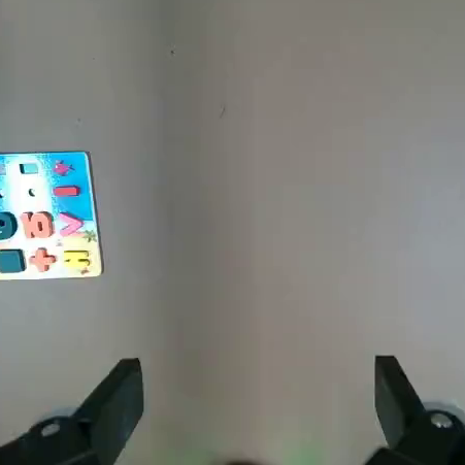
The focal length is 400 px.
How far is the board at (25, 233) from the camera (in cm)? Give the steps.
True span ≈ 17.8 cm
Edges: (24, 154), (27, 278)
Span in pixels = √((27 − 24)² + (278 − 154)²) = 124 px
Depth = focal length × true span ÷ span in pixels = 400 × 17.8 ÷ 124 = 57.4 cm
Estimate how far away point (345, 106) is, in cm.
53.5
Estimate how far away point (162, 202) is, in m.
0.558
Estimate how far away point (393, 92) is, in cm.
53.2
